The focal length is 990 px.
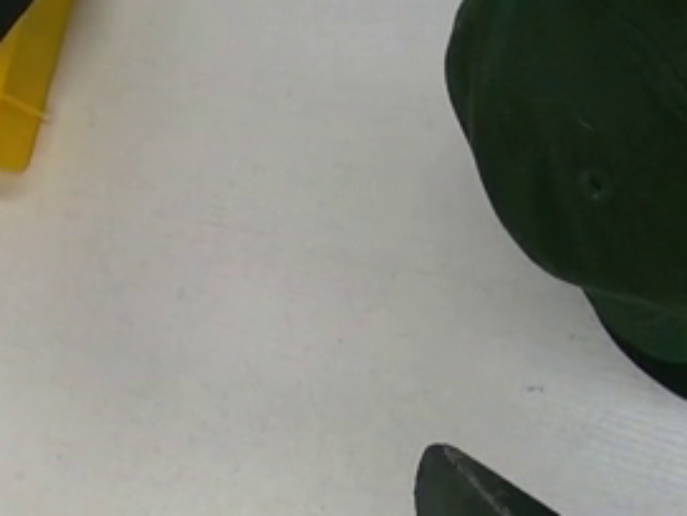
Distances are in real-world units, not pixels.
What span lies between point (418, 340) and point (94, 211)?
21.6 cm

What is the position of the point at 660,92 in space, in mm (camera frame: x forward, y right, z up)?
(226, 67, 35)

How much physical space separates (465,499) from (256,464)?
38.4 centimetres

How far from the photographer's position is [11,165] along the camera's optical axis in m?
0.589

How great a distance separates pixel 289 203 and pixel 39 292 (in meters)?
0.170

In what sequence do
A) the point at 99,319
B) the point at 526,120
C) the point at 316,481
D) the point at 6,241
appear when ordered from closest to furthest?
the point at 526,120 → the point at 316,481 → the point at 99,319 → the point at 6,241

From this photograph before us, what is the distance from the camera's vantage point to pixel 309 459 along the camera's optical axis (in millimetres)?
484

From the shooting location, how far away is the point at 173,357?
1.732 feet

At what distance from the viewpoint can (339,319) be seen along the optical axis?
495 millimetres

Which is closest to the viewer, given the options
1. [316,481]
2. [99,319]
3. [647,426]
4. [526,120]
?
[526,120]

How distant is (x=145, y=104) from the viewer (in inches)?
22.65

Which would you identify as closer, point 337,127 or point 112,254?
point 337,127

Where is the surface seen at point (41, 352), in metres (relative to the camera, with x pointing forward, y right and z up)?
(0.566, -0.178, -0.055)

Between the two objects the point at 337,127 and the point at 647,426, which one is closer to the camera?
the point at 647,426

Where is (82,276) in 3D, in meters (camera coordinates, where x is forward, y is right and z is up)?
(0.566, -0.153, -0.011)

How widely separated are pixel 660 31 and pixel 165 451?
1.208 ft

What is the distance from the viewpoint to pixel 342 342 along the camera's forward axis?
0.491 metres

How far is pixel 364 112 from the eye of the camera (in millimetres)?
515

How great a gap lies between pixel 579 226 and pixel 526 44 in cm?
4.7

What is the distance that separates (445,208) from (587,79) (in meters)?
0.250

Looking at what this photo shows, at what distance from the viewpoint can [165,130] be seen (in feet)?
1.853

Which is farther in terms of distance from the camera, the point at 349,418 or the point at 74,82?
the point at 74,82

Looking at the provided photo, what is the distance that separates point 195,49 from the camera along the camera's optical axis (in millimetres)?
569
